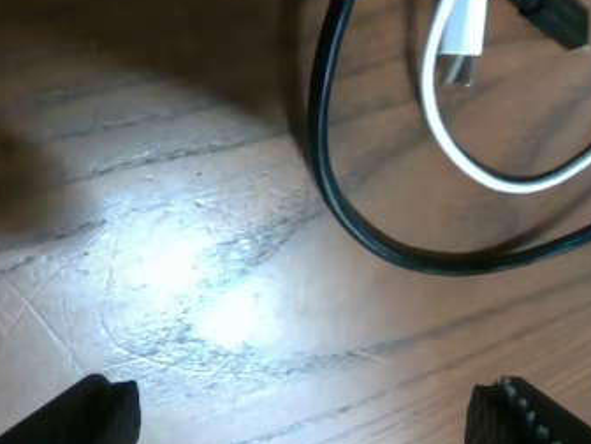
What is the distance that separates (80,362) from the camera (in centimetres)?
13.4

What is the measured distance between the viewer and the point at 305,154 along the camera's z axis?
134 mm

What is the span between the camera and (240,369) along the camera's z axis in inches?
5.99

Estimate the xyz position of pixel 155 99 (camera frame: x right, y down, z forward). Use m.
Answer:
(-0.028, -0.025, 0.116)

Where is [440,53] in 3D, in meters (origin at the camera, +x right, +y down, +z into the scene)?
(0.035, -0.041, 0.136)

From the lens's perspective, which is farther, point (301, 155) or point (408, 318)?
point (408, 318)

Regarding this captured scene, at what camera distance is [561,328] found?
0.20 metres

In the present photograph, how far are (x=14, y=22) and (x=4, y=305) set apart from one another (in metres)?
0.06

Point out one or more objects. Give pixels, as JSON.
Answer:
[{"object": "white cable", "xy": [525, 185]}, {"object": "black cable", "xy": [345, 207]}]

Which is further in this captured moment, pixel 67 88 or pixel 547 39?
pixel 547 39

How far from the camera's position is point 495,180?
0.15 metres

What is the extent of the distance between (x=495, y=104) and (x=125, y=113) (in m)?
0.09

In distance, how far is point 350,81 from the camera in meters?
0.13

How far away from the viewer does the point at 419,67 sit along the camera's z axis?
0.438 feet

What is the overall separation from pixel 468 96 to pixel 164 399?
10.9 centimetres

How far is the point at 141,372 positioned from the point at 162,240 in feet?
0.12

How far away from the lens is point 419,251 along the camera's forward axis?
0.519ft
